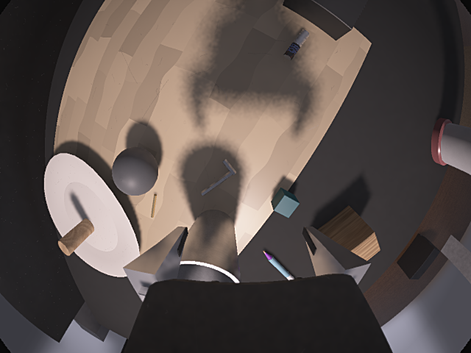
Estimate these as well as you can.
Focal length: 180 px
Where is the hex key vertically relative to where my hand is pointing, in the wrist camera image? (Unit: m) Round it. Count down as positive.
-0.01
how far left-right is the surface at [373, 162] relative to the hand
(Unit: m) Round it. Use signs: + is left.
-0.19
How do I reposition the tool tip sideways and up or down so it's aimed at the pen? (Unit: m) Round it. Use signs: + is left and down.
(-0.06, 0.13)
